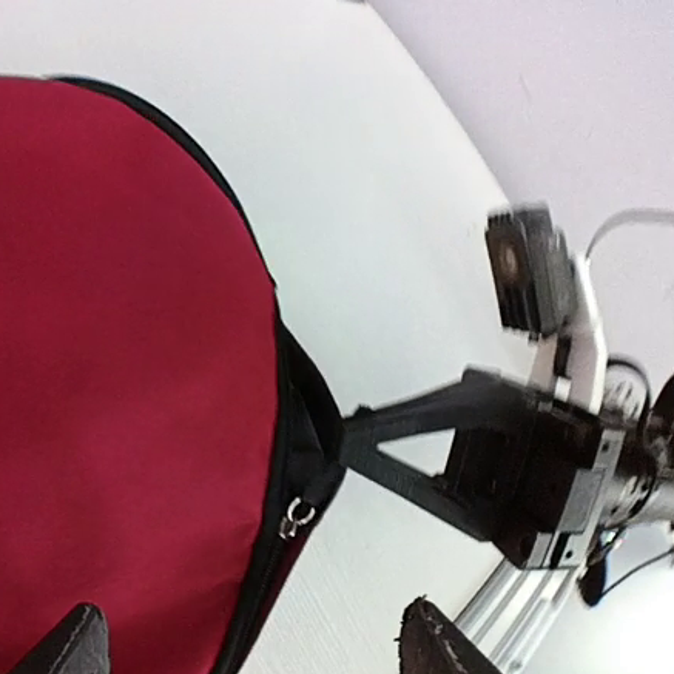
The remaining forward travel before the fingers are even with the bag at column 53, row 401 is 83mm.
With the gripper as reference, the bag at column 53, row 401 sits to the left.
